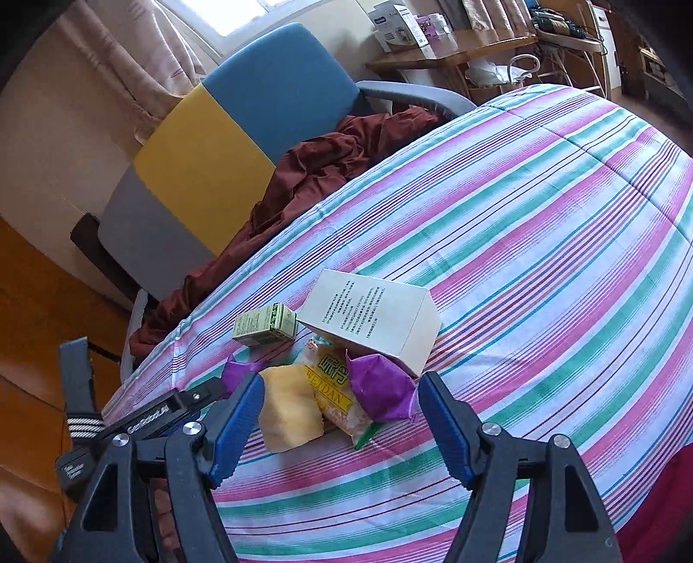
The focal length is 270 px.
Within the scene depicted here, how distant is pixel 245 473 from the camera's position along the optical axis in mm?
221

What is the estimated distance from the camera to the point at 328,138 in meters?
0.48

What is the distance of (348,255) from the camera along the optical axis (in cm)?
29.4

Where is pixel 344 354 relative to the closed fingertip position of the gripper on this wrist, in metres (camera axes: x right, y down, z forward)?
(0.001, 0.007, 0.086)

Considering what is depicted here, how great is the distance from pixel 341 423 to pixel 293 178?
1.496ft

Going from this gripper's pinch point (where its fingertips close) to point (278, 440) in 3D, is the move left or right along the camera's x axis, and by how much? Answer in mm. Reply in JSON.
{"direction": "left", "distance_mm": 48}

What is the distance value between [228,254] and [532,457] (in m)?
0.47

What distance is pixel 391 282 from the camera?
0.18m

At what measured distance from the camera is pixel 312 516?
6.65 inches

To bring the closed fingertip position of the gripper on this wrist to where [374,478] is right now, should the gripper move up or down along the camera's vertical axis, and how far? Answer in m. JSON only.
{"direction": "down", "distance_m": 0.096}

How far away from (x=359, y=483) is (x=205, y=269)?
41.9 centimetres

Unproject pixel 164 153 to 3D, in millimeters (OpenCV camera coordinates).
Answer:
(-597, -503, 649)

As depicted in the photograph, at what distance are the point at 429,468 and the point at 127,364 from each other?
96.7cm

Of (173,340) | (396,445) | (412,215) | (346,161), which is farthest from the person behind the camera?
(346,161)

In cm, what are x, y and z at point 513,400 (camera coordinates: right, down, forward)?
(11.7, 6.7, 14.5)

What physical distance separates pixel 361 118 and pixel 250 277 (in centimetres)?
42.9

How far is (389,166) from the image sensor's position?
0.34m

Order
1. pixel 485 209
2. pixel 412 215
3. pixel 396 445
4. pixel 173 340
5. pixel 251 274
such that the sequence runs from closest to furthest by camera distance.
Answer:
pixel 396 445 < pixel 485 209 < pixel 412 215 < pixel 251 274 < pixel 173 340

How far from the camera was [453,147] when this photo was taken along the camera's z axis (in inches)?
11.46

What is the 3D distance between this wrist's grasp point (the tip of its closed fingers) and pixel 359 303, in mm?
71

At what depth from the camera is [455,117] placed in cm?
38.4

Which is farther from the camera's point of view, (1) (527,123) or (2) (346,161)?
(2) (346,161)

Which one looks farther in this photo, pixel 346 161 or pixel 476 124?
pixel 346 161

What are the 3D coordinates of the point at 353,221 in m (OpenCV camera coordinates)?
(0.015, -0.099, 0.317)

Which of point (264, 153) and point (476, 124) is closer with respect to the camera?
point (476, 124)

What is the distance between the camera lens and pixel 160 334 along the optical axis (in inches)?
22.09

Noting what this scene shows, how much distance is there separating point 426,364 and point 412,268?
0.306 ft
